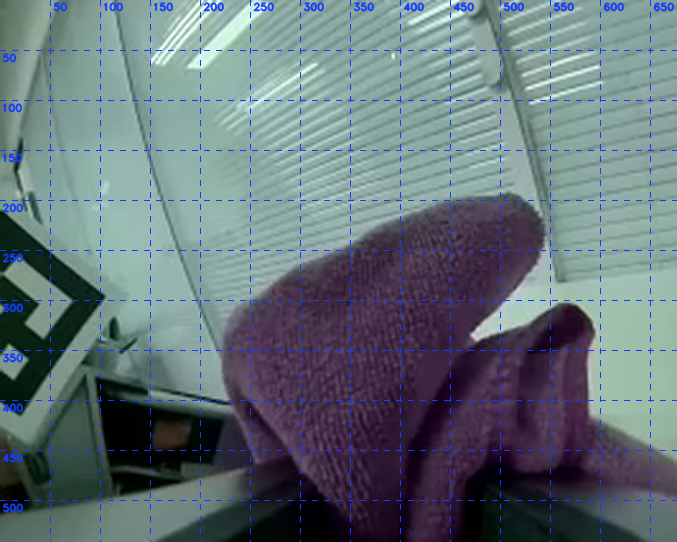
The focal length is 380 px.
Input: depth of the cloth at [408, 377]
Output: 0.085 metres
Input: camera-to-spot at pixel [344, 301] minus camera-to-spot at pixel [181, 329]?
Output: -1.354 metres
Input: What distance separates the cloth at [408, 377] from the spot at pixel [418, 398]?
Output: 0.006 metres
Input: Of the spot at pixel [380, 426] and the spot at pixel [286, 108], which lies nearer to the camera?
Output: the spot at pixel [380, 426]
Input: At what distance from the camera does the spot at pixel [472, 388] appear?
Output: 0.087 metres
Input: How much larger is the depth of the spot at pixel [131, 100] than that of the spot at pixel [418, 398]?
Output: 1.080 metres
